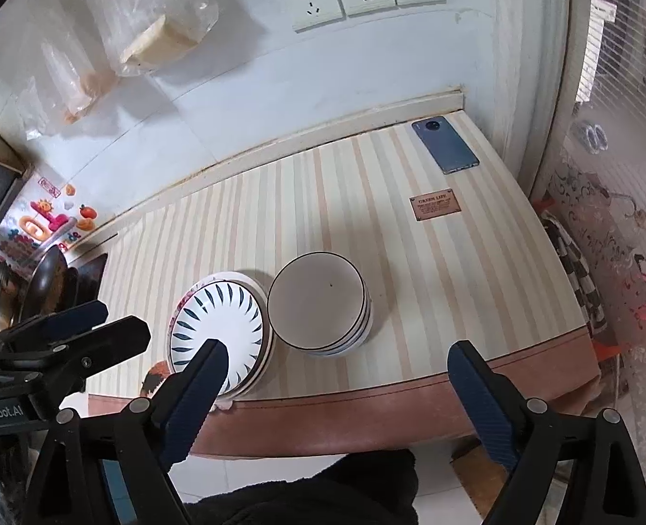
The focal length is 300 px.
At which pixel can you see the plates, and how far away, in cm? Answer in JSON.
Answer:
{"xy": [218, 319], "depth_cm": 44.5}

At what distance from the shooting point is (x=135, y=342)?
114 mm

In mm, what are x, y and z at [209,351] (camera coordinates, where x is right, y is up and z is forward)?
(-41, -32, 99)

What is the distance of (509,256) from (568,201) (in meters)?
0.194

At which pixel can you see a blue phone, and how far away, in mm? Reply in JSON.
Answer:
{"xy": [445, 144], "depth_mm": 484}

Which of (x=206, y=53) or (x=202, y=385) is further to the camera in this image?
(x=206, y=53)

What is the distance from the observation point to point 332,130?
56.1 cm

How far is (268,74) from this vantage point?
44.6 centimetres

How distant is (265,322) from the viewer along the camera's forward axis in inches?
15.37

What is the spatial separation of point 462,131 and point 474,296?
0.333 m

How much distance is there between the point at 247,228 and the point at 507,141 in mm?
524

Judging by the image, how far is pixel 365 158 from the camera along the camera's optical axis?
0.531 meters

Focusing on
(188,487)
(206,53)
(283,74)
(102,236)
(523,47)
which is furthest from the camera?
(188,487)

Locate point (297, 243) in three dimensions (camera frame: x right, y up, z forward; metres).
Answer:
(-0.042, 0.031, 0.489)

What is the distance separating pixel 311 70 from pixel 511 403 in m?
0.548

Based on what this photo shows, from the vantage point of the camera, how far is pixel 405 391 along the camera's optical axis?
1.096 feet

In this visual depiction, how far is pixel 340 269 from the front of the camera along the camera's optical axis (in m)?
0.336

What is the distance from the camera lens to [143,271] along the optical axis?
0.598 m

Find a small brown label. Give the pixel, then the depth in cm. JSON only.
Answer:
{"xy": [435, 204], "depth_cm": 43.9}

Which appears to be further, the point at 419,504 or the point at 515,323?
the point at 419,504
